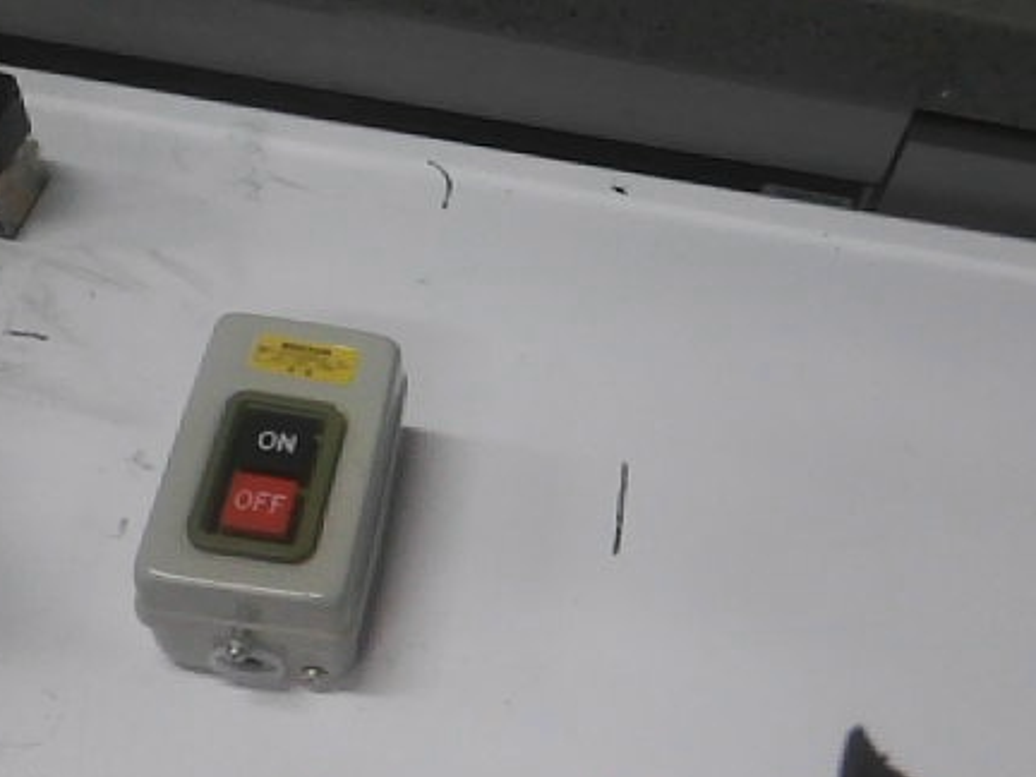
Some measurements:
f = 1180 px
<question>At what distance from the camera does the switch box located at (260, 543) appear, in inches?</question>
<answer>12.1 in</answer>
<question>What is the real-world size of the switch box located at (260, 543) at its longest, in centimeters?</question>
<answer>10.6 cm</answer>
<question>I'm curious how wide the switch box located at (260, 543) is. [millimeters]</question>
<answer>59 mm</answer>
